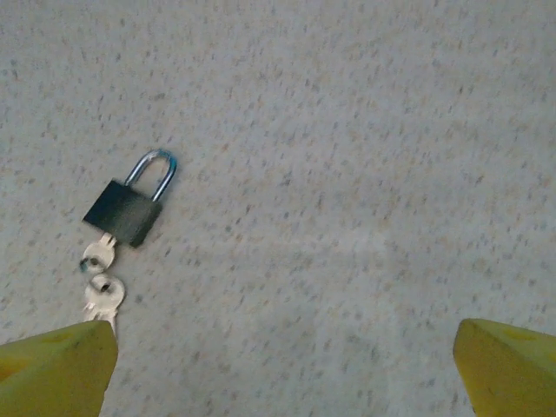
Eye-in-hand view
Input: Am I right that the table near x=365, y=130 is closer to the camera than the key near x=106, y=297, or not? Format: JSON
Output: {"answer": false}
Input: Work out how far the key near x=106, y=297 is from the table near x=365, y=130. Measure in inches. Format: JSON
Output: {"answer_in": 6.9}
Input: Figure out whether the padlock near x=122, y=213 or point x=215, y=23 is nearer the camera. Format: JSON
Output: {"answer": "padlock near x=122, y=213"}
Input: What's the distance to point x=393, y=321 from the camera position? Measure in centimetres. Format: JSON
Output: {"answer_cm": 17.1}
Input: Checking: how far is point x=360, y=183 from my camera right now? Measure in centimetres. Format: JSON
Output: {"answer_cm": 19.8}
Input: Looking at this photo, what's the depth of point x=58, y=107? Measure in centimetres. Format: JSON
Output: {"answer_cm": 21.9}
